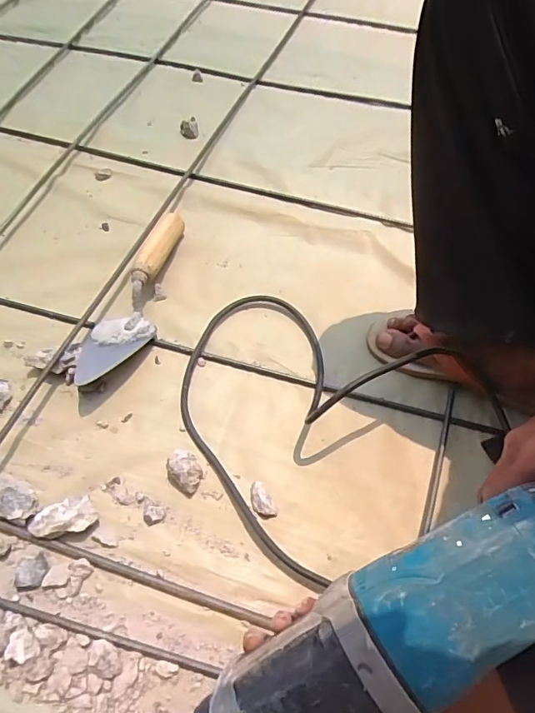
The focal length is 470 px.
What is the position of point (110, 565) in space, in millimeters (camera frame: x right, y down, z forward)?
(-148, 198, 447)

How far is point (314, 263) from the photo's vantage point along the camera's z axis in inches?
24.66

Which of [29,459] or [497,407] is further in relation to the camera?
[497,407]

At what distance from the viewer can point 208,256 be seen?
621mm

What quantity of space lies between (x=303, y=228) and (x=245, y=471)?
13.34 inches

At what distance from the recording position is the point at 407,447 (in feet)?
1.696

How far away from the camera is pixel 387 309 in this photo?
590 millimetres

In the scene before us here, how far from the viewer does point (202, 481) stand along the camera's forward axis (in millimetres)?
488

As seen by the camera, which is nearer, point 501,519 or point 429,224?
point 501,519

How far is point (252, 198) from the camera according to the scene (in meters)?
0.664

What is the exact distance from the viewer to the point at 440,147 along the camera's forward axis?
0.400 m

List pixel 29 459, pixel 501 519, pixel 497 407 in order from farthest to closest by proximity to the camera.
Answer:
pixel 497 407, pixel 29 459, pixel 501 519

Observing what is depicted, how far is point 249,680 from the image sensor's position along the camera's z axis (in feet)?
0.943

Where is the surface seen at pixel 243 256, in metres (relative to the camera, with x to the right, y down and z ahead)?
(-0.031, -0.133, 0.625)

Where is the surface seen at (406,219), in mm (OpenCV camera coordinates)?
(192, -190, 654)

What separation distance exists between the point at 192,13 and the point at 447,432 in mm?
821

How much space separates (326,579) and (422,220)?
1.141 ft

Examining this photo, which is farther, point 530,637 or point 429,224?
point 429,224

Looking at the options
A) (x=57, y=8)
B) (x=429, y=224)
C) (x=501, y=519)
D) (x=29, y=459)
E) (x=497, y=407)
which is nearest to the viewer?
(x=501, y=519)

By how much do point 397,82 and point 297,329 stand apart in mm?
484

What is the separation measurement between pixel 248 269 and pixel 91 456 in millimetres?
296

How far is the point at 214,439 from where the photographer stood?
51.3cm

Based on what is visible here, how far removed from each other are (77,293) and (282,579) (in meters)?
0.401
